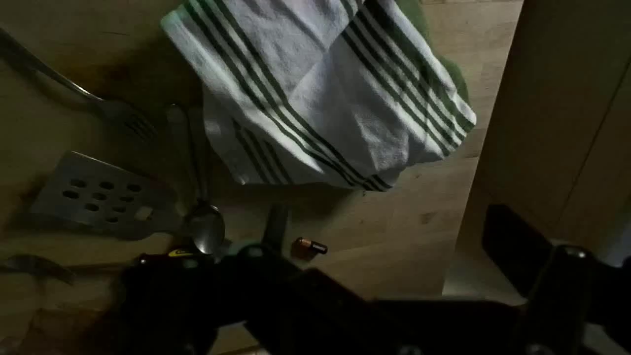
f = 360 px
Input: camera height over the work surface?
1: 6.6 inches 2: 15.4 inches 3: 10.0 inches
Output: 2: 15.4 inches
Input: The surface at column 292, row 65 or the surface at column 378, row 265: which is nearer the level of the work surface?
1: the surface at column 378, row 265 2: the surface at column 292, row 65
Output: 1: the surface at column 378, row 265
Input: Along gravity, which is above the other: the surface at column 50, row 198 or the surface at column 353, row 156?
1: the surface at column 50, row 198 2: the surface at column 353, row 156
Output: 2: the surface at column 353, row 156
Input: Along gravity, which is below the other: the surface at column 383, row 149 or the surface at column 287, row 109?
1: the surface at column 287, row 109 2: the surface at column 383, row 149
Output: 1: the surface at column 287, row 109
